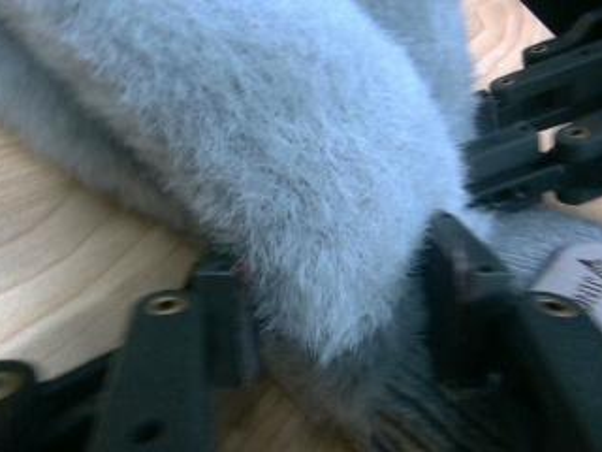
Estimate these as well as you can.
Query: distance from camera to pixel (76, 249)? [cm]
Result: approx. 9.6 centimetres
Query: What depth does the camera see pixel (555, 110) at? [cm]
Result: approx. 12.4 centimetres
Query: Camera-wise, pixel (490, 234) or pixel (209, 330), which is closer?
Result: pixel (209, 330)
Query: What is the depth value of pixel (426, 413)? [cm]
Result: approx. 7.4 centimetres
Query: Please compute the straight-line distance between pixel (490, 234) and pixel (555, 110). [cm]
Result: approx. 5.2 centimetres
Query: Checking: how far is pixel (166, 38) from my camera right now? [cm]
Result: approx. 7.6 centimetres
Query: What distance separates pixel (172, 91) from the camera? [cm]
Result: approx. 7.7 centimetres
